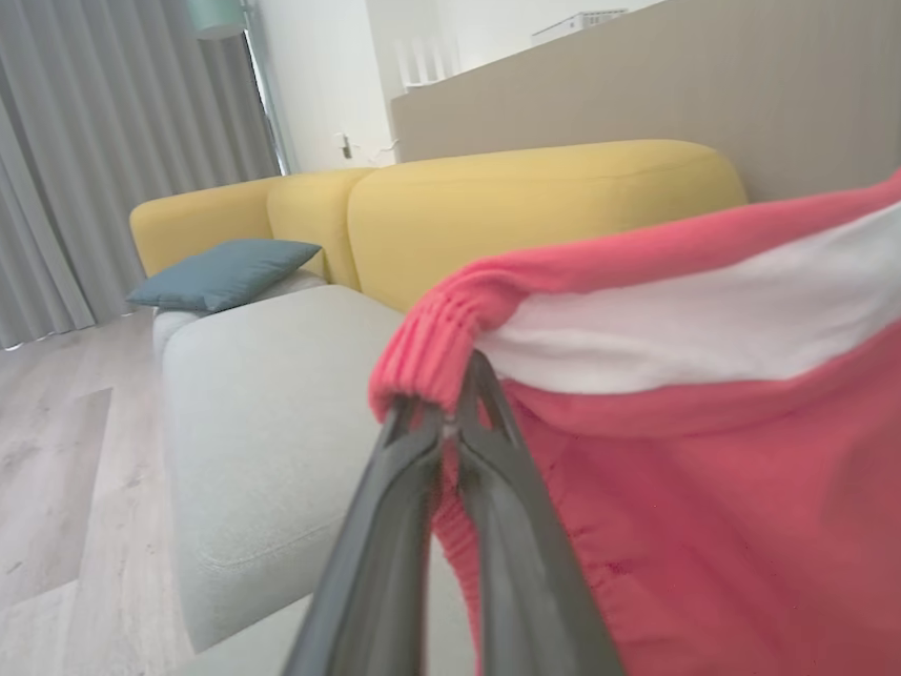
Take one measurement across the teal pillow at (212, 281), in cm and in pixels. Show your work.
Physical size ~ 52.4 cm
Opposite edges: (155, 306), (306, 243)
Apparent size = sqrt((306 - 155)**2 + (306 - 243)**2) = 164 px
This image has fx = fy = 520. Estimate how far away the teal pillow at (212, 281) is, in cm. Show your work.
Distance = focal length * physical size / apparent size = 520 * 52.4 / 164 = 166.1 cm
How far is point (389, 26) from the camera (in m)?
1.766
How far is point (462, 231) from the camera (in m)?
1.005
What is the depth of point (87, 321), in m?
3.159
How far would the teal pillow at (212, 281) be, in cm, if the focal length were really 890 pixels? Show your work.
Distance = focal length * physical size / apparent size = 890 * 52.4 / 164 = 284.4 cm
